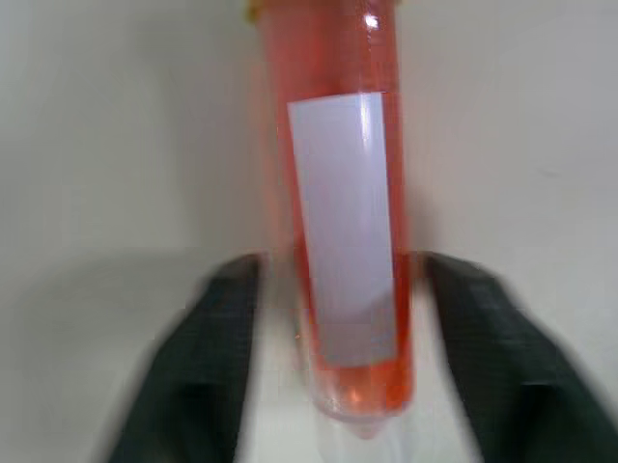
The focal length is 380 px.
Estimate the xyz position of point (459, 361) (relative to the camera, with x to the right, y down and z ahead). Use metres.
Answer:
(0.032, 0.027, 0.080)

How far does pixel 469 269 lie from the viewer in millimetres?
82

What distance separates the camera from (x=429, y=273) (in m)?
0.094

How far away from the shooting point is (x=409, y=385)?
0.104m

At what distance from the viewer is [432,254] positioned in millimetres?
96

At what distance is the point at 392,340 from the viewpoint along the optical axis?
93 mm

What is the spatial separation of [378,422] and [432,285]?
49 mm

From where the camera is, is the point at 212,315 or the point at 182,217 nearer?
the point at 212,315

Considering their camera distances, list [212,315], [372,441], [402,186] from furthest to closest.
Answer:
[372,441]
[402,186]
[212,315]

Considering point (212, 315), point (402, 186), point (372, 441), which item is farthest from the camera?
point (372, 441)

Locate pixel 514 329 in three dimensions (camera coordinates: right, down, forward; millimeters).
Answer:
(37, 17, 68)

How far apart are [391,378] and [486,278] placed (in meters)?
0.037

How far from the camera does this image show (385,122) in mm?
81

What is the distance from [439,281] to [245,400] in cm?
5.0

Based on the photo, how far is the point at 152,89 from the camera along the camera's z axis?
9.9 centimetres

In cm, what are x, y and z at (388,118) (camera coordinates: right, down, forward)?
(1.7, -2.5, 8.1)

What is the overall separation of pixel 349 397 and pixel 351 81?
0.076 m

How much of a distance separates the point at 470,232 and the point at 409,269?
1.9cm

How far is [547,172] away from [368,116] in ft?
0.175

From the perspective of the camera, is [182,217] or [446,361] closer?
[446,361]

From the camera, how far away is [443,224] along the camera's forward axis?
3.99 inches

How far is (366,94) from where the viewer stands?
0.253 feet
